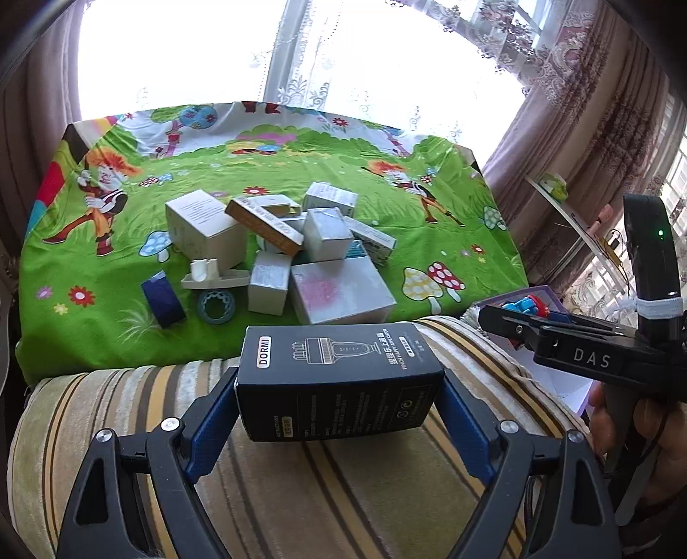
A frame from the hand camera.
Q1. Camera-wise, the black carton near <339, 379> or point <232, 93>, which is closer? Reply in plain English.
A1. The black carton near <339, 379>, by the look of it.

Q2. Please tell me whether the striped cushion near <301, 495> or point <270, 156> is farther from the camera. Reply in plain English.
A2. Point <270, 156> is further away.

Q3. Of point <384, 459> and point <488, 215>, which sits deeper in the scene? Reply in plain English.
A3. Point <488, 215> is the farther one.

